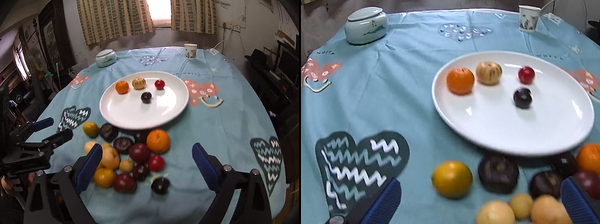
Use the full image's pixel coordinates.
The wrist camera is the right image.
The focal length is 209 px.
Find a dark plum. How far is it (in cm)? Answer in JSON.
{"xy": [522, 98], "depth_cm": 31.7}
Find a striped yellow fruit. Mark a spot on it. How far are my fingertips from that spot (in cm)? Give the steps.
Where the fingertips would meet: at (479, 174), depth ≈ 13.1 cm
Striped yellow fruit: at (489, 72), depth ≈ 34.3 cm
Forward = object depth - fingertip depth = 34.3 - 13.1 = 21.2 cm
Right of the fingertips ≈ 1.6 cm
Down from the fingertips ≈ -11.3 cm
Total distance = √(forward² + right² + down²) = √(21.2² + 1.6² + (-11.3)²) = 24.1 cm
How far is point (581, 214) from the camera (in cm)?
8.5
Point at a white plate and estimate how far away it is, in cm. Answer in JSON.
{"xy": [497, 125], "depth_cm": 29.4}
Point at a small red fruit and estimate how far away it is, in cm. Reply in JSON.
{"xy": [526, 74], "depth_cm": 36.5}
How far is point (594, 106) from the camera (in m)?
0.356
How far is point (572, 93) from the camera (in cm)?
35.0
